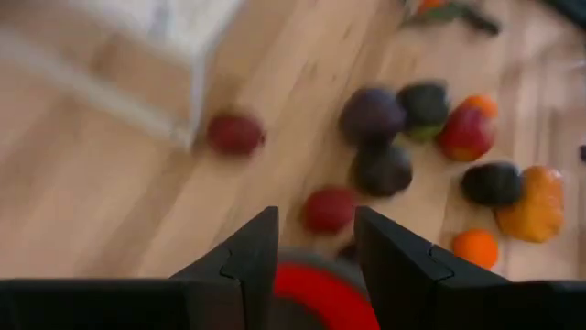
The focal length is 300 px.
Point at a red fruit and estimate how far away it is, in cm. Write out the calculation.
Position in the image: (330, 204)
Endpoints: (330, 187), (330, 233)
Apparent span = 233 - 187 = 46 px
Actual span ≈ 4.0 cm
Distance from the camera = focal length × actual span / apparent span = 300 × 4.0 / 46 = 26.1 cm
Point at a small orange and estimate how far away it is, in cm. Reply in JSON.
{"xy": [474, 246], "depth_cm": 30.2}
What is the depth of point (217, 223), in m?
0.249
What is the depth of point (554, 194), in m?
0.322
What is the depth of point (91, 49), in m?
0.258
